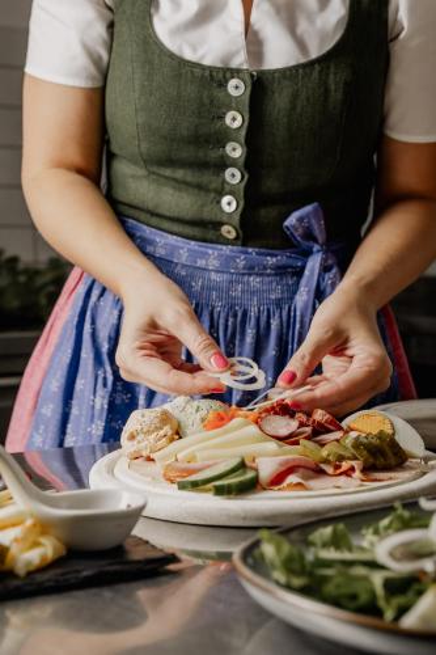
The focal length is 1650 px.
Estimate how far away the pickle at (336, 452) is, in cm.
143.6
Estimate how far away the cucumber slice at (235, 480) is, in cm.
137.2
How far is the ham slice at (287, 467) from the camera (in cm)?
139.6
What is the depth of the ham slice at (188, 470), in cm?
141.2
